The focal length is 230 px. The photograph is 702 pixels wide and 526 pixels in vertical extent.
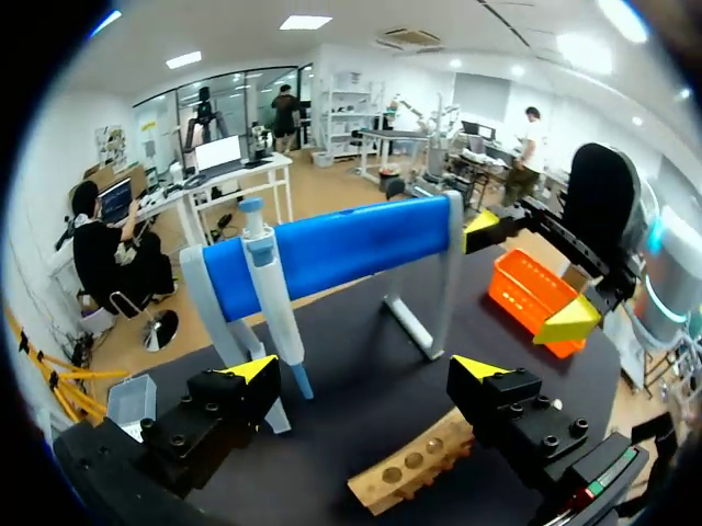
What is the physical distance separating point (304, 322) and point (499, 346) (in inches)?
15.57

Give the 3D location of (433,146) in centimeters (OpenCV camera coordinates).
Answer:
(85.9, -154.5, 240.5)

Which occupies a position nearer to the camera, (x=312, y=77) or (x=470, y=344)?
(x=470, y=344)

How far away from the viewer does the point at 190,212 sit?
4.230 ft

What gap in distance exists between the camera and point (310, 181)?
125.03 inches

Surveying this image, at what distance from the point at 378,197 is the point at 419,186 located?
52.3cm

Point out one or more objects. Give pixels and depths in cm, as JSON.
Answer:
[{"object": "pipette", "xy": [273, 296], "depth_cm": 16.1}, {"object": "rounded blue bar", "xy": [340, 247], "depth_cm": 20.9}]

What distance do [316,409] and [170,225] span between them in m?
3.299

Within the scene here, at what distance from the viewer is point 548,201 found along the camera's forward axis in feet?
8.655

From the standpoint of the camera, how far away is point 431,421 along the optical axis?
29.8 cm

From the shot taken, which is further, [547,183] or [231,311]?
[547,183]

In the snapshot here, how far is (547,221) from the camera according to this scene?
0.519ft

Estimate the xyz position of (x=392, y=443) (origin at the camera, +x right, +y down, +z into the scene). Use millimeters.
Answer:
(43, 246, 272)

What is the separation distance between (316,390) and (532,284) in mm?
573

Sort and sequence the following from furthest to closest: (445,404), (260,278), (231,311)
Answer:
(445,404) > (231,311) > (260,278)

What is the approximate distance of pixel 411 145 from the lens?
4.840 meters

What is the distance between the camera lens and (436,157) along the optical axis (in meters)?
2.460

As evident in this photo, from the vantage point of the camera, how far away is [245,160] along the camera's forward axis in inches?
60.74
